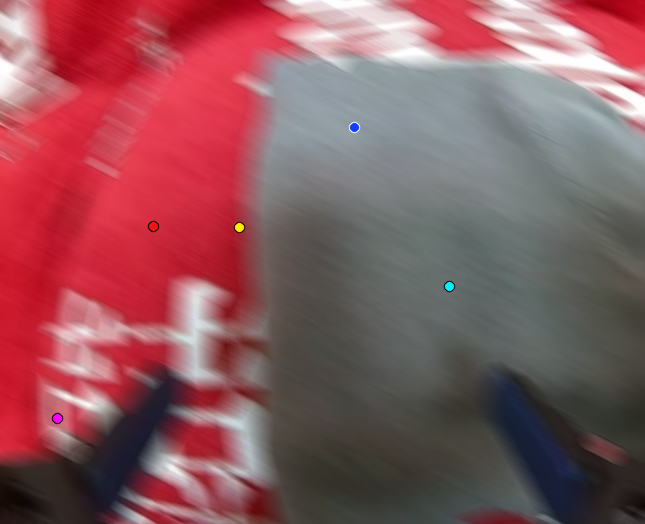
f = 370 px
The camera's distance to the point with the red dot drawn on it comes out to 0.223 m.
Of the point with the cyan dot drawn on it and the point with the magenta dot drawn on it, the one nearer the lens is the point with the cyan dot drawn on it.
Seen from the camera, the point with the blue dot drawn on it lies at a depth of 0.183 m.
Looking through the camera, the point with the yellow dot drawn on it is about 0.206 m away.
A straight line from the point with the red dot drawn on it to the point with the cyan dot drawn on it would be 0.186 m long.
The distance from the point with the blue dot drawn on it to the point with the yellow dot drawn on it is 0.085 m.
